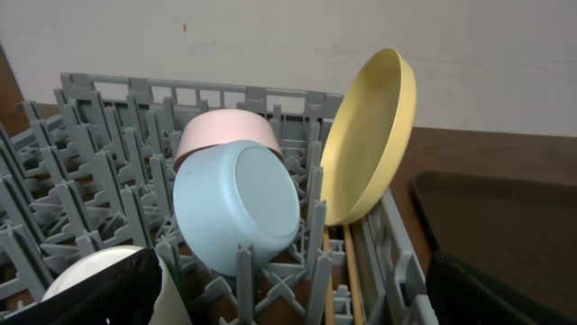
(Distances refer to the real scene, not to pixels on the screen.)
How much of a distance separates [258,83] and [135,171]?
11.71 inches

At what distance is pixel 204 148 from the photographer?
270mm

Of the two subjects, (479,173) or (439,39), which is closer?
(479,173)

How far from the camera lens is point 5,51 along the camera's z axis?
1.778 feet

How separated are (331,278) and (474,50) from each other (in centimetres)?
51.9

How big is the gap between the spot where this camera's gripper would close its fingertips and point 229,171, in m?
0.132

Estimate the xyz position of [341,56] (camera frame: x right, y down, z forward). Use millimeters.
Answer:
(93, -199, 546)

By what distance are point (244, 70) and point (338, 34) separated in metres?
0.186

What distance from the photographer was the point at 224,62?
552 mm

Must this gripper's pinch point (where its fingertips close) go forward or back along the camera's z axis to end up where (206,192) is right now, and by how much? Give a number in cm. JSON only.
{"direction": "forward", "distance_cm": 11.4}

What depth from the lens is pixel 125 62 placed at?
1.809ft

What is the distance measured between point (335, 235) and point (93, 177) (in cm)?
31.0

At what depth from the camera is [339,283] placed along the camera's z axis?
0.277 metres

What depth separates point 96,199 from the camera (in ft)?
1.102

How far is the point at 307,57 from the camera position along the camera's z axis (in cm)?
54.7

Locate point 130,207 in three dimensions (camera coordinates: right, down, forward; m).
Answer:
(-0.136, 0.037, 0.246)

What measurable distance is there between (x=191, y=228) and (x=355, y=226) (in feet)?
0.553

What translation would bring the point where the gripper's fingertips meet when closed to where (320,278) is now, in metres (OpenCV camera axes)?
(0.021, 0.046, 0.106)

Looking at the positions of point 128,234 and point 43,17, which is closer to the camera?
point 128,234

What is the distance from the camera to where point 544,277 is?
11.87 inches

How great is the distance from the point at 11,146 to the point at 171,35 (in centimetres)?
29.9

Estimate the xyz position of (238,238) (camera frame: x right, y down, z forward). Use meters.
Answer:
(-0.038, 0.054, 0.209)

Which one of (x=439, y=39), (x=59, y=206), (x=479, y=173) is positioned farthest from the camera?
(x=439, y=39)

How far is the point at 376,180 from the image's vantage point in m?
0.224

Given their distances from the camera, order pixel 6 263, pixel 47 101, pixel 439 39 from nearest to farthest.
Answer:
pixel 6 263, pixel 439 39, pixel 47 101

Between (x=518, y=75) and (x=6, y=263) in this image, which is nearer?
(x=6, y=263)

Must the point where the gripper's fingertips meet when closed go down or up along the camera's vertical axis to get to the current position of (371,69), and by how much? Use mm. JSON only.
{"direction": "up", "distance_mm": 134}
